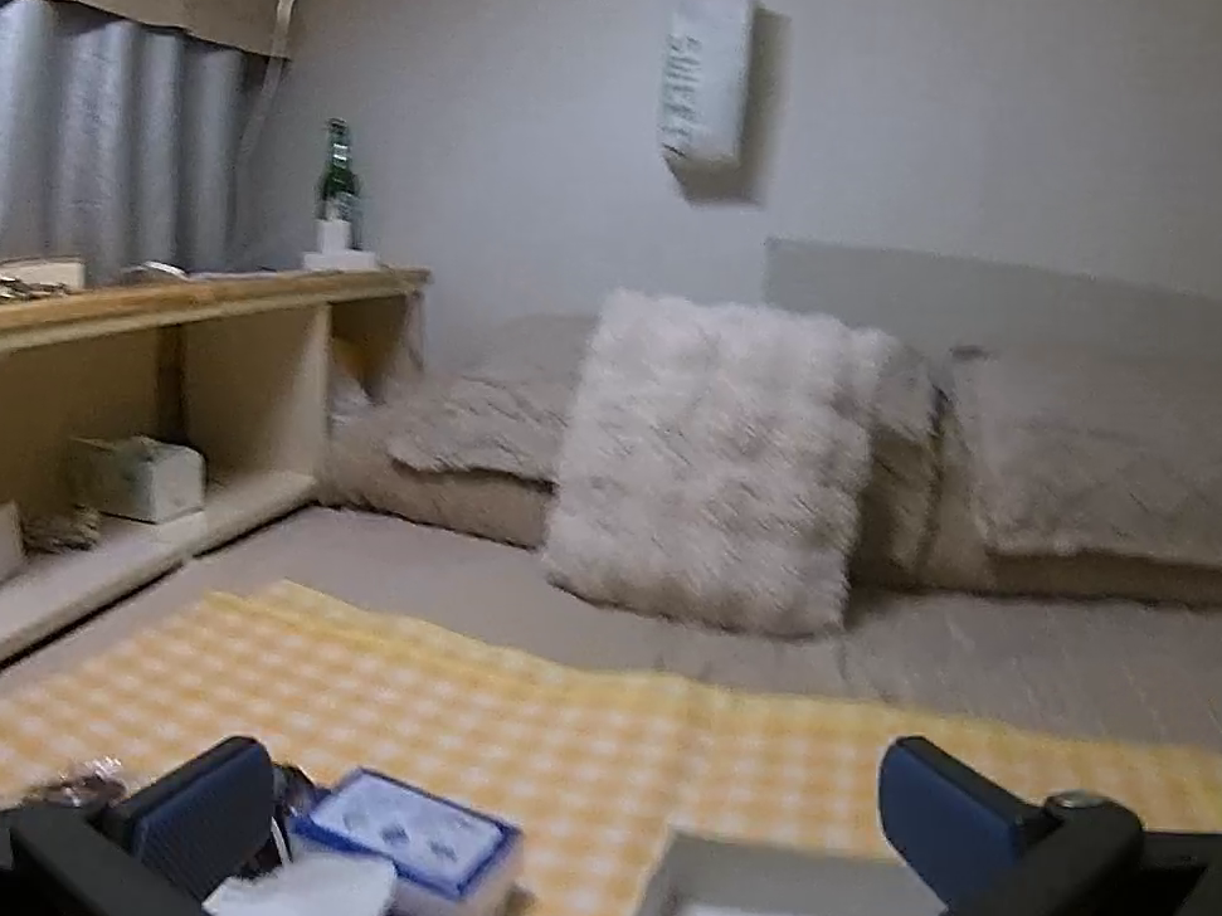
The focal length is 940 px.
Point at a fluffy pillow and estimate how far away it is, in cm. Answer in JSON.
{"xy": [714, 459], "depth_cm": 99.8}
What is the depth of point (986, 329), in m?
1.350
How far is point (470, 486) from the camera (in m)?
1.188
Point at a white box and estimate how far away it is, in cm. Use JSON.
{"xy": [155, 482], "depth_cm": 102.5}
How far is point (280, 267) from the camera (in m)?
1.600
